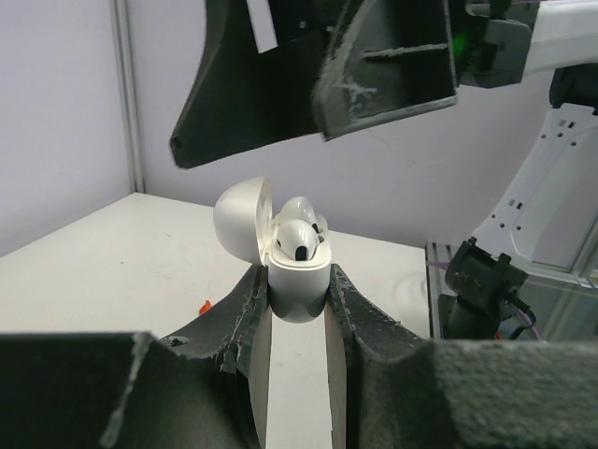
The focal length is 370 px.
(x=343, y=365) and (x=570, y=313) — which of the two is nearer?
(x=343, y=365)

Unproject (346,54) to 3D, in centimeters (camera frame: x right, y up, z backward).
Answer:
(1.5, 5.4, -11.4)

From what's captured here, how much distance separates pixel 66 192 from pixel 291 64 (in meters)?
0.718

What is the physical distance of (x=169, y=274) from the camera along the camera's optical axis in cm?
60.5

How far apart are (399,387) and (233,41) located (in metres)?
0.182

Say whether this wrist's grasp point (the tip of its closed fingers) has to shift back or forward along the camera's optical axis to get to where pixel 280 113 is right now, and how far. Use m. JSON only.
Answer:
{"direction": "forward", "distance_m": 0.058}

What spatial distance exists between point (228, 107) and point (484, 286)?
0.394 metres

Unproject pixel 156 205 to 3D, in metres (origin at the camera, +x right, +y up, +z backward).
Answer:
(-0.333, 0.053, -0.852)

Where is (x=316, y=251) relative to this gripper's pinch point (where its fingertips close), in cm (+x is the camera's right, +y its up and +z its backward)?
(0.5, 1.1, 3.3)

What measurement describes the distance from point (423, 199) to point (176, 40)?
62.7 cm

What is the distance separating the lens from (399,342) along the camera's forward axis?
0.072m

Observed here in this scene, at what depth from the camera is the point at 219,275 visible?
0.618m

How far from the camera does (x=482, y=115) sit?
684 millimetres

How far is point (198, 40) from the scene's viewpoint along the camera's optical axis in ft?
2.509

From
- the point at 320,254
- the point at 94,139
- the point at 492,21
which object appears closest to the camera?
the point at 320,254

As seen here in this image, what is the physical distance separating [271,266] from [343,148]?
694mm

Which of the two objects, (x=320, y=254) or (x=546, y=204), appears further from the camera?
(x=546, y=204)

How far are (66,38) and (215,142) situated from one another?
28.24 inches

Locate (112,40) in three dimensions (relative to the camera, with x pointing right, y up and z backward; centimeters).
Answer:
(-40.3, 40.4, -78.2)

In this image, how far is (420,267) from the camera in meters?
0.697

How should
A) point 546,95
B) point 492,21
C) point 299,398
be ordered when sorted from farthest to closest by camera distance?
point 546,95, point 299,398, point 492,21

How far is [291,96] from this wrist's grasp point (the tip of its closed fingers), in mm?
105

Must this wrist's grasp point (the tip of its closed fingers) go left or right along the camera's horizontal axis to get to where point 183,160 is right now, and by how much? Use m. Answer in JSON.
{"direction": "left", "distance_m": 0.049}

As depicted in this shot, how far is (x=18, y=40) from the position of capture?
595 millimetres

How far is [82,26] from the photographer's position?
0.705 metres

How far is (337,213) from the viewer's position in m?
0.835
